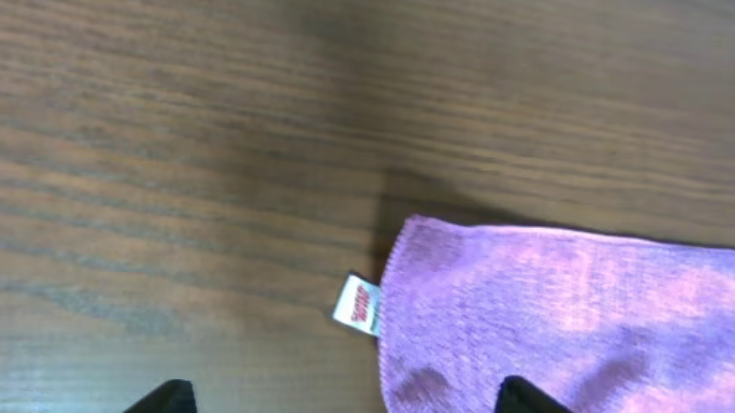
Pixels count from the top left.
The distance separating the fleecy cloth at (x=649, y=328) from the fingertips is 0.227 m.
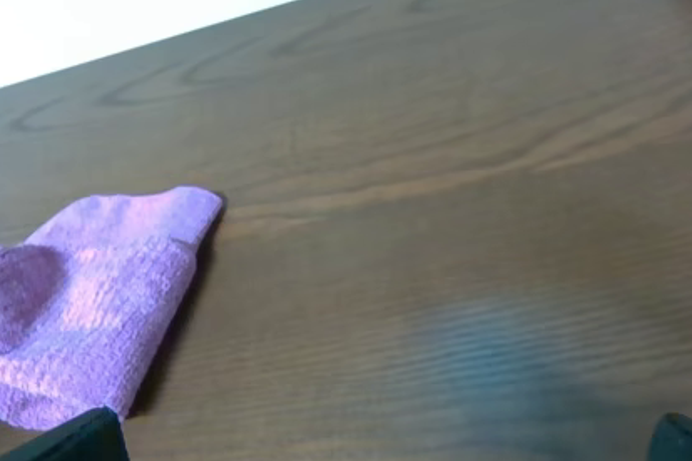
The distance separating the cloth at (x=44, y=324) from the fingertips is 0.307 m.
